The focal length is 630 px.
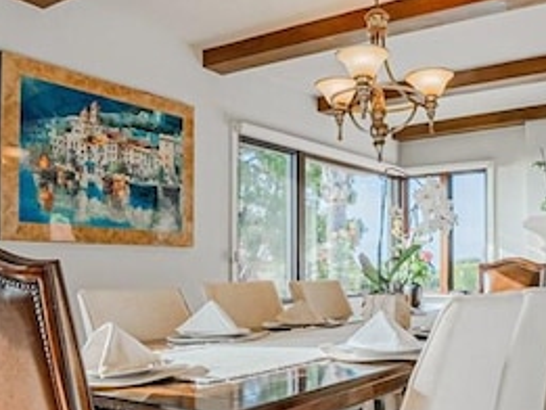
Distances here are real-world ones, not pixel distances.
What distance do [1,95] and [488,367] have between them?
270 cm

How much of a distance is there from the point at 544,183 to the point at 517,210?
1.24 feet

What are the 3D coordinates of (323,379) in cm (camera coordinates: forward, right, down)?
(167, 14, 48)

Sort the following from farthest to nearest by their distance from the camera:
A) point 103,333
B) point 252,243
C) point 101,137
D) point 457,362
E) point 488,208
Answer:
point 488,208
point 252,243
point 101,137
point 103,333
point 457,362

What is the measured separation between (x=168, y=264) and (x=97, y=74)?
3.80 ft

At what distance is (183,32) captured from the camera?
4.20 meters

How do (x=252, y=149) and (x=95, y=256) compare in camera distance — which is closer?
(x=95, y=256)

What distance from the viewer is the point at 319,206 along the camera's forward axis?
5582mm

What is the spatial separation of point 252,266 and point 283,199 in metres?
0.70

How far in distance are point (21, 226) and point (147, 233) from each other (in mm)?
723

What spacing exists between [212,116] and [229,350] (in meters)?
2.46

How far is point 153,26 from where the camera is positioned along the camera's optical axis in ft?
13.6

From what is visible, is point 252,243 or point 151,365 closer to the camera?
point 151,365

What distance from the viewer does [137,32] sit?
4.06 m

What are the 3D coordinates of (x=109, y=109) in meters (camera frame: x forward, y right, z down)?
(3.82, -0.87, -0.51)

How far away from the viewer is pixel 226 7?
12.4ft

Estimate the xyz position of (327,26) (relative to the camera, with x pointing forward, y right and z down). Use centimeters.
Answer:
(378, 34, -102)

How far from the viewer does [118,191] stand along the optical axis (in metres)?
3.79

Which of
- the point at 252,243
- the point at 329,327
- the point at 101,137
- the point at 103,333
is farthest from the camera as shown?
the point at 252,243

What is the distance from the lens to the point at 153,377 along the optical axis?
5.61 feet

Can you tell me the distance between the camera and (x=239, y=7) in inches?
148

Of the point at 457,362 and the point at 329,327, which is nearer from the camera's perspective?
the point at 457,362

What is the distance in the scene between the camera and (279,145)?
5.13m
